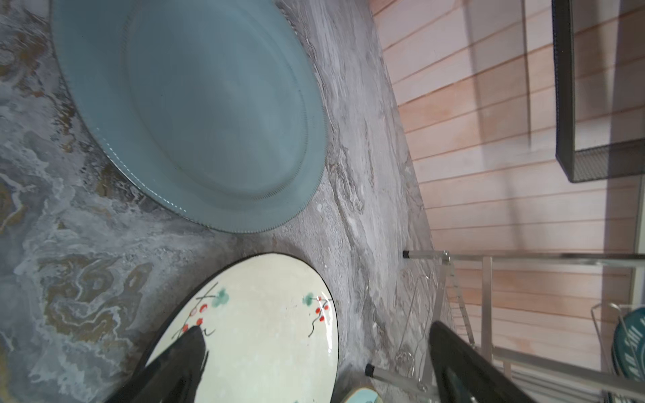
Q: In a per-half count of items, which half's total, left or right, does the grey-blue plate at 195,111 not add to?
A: right
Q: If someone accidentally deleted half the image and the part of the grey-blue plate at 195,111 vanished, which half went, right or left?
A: left
